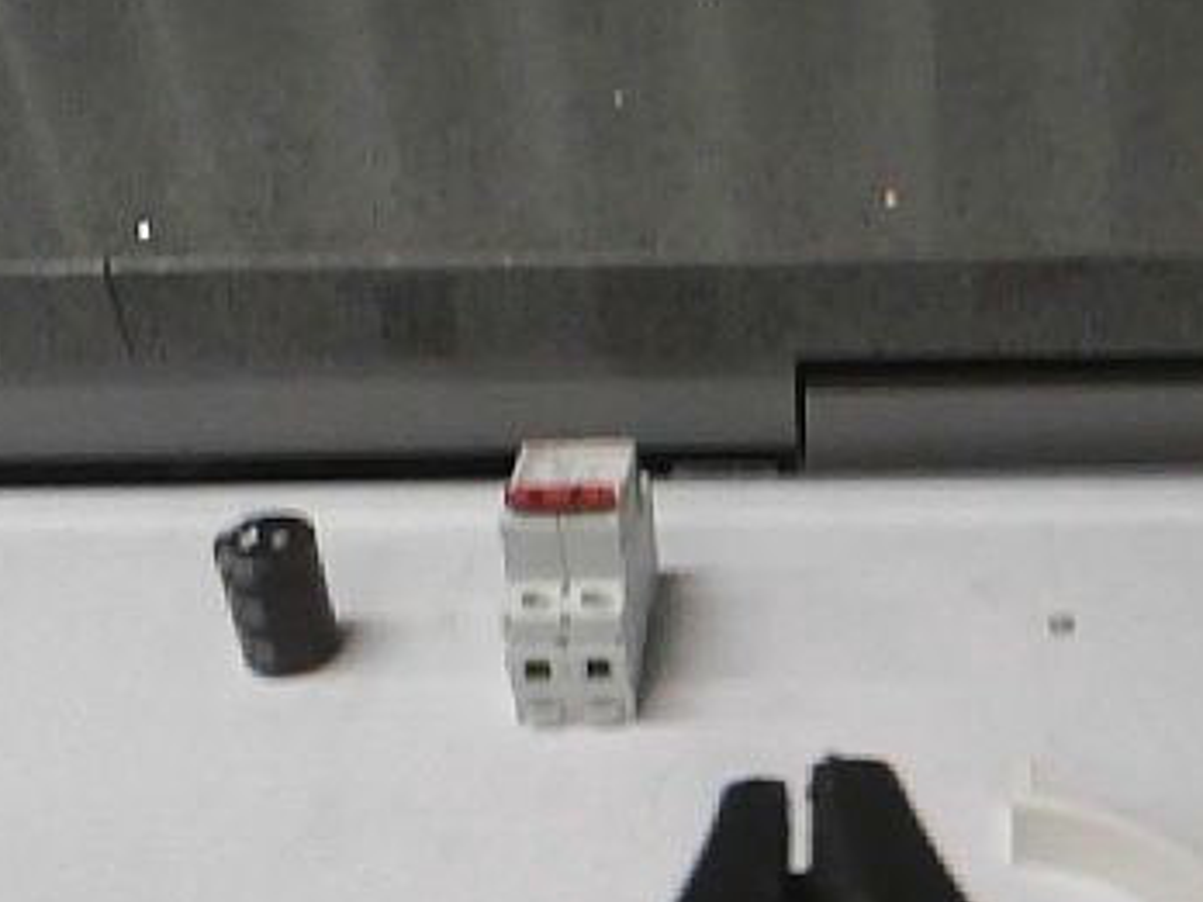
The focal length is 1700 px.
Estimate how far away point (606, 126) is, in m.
0.655
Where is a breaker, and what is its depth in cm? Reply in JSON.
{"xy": [579, 544], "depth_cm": 48.8}
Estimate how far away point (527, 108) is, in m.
0.673
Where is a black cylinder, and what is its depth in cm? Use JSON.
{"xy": [271, 561], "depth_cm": 50.9}
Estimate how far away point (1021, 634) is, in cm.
53.5
